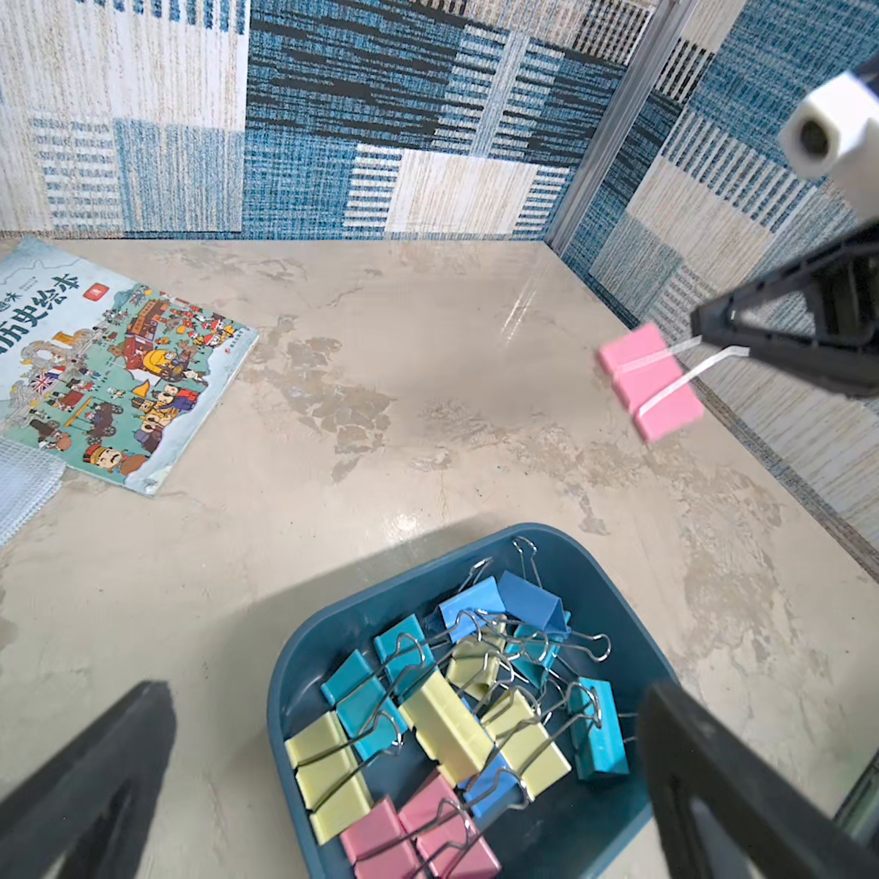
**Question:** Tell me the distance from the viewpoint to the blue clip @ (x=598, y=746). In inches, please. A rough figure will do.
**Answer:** 12

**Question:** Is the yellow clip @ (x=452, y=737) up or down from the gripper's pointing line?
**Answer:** down

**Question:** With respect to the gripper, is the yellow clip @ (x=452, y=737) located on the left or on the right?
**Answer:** right

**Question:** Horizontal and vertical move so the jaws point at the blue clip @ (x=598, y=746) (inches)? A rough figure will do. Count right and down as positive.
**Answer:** (5, 9)

